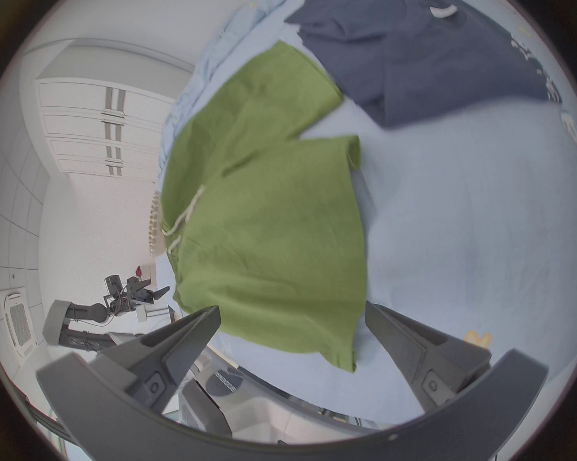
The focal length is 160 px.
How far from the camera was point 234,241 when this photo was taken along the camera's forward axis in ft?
0.59

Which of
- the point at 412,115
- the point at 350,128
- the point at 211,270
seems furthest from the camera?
the point at 211,270

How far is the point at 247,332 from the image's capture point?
181 mm

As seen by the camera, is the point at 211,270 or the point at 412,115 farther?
the point at 211,270

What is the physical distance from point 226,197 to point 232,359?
0.913ft

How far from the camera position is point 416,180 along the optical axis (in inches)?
3.45

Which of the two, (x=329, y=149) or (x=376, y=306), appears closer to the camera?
(x=376, y=306)

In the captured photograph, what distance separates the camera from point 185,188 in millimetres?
311

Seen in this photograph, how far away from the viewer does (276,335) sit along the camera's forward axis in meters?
0.15

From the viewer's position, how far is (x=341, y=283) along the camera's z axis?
11.4cm

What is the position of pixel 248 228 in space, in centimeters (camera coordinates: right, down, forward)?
(-4.1, -0.2, 16.0)

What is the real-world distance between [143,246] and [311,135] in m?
3.52

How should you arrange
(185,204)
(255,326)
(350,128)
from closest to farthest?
(350,128) < (255,326) < (185,204)

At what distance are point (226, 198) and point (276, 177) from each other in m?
0.07

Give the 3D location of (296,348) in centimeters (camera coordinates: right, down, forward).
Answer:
(0.8, 11.6, 13.5)

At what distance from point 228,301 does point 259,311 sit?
68 millimetres

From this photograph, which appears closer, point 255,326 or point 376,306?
point 376,306

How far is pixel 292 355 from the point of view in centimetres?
14.9

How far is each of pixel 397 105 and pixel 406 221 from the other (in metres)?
0.09

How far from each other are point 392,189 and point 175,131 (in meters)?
1.07

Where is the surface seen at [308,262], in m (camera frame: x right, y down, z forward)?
(0.017, 0.027, 0.131)

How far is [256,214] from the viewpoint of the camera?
14.6cm

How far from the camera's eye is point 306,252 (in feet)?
0.43
